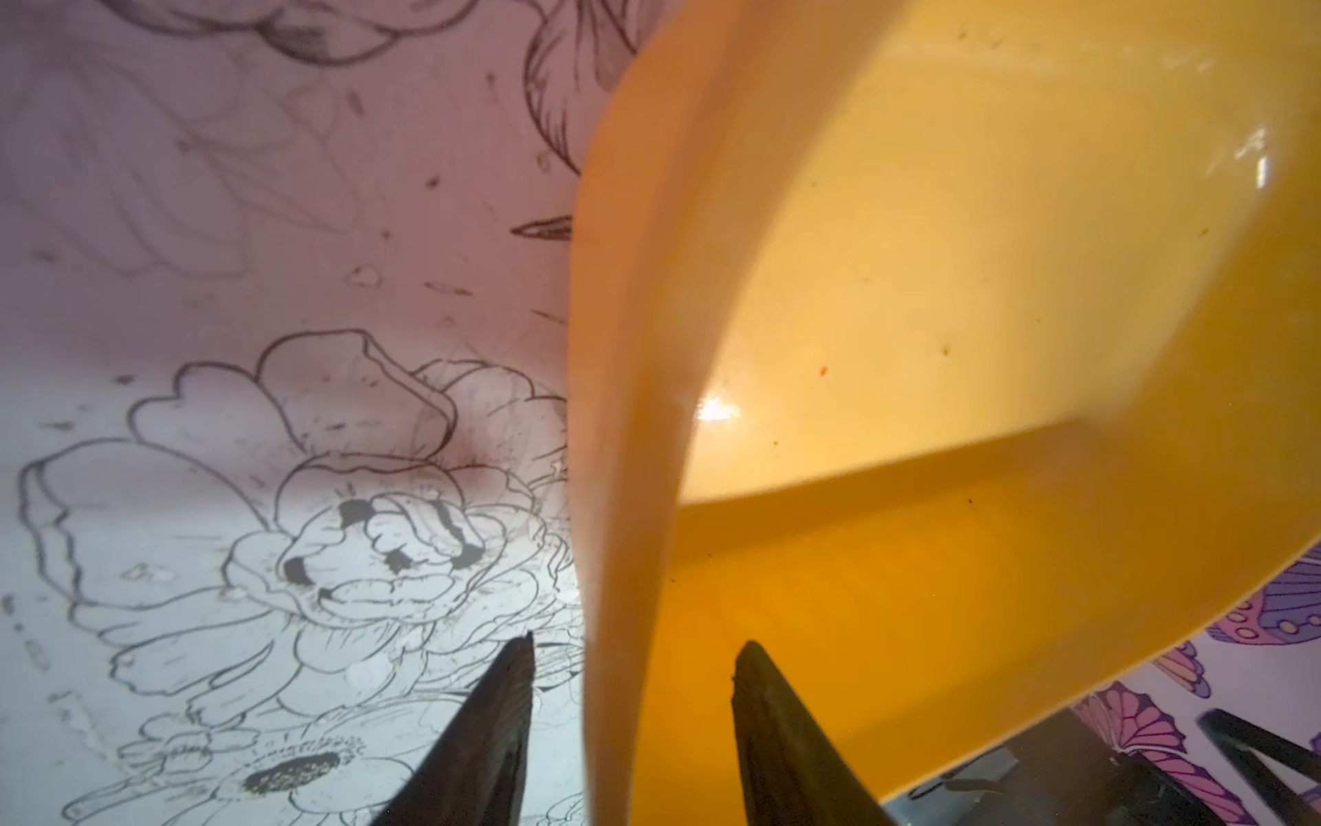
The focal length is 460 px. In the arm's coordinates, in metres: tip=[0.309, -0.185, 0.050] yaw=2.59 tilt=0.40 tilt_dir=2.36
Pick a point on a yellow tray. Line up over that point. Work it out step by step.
Yellow tray: at (947, 319)
Going straight down, the gripper lands at: (584, 527)
Offset right in the picture ~ 0.106 m
Offset up in the picture ~ 0.044 m
Picture right, in the arm's axes = (cos(yaw), sin(yaw)) = (cos(2.59), sin(2.59)) = (-0.852, 0.524)
Picture up, in the arm's axes = (-sin(yaw), cos(yaw)) = (-0.524, -0.852)
Move = offset right * picture right + offset up * picture up = 0.106 * (-0.852, 0.524) + 0.044 * (-0.524, -0.852) = (-0.113, 0.018) m
Goal = tip + move = (0.309, -0.185) + (-0.113, 0.018) = (0.196, -0.167) m
Length of the move = sqrt((-0.113)**2 + 0.018**2) = 0.114 m
Already lined up (within 0.02 m)? 0.114 >= 0.02, so no
